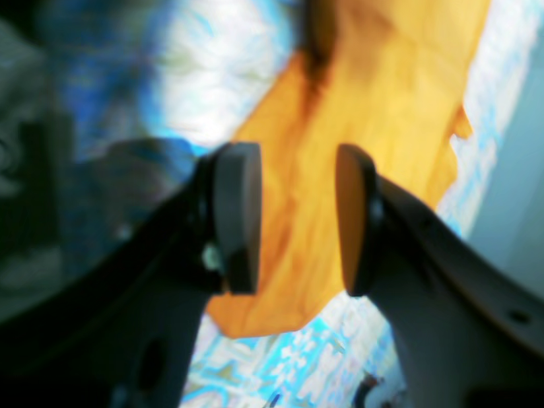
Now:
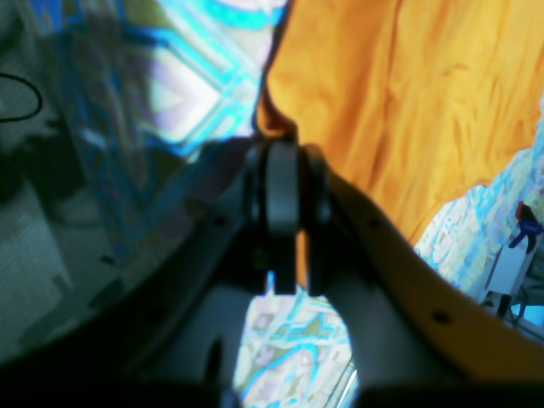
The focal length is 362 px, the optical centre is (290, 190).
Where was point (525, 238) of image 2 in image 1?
hidden
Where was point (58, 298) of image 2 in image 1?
out of view
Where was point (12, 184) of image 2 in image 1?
out of view
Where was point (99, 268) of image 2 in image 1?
hidden
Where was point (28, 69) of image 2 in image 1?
[8, 133]
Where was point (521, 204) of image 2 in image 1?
hidden
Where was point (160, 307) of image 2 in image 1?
on the gripper
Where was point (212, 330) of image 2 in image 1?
on the gripper
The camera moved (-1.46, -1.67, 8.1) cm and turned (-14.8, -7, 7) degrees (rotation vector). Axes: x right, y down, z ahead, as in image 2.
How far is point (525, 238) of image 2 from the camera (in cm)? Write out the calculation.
In image 1: hidden, so can't triangulate
Depth by eye ~ 73.0 cm
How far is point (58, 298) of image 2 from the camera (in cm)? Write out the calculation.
In image 1: out of view, so can't triangulate
Depth by eye ~ 93.4 cm
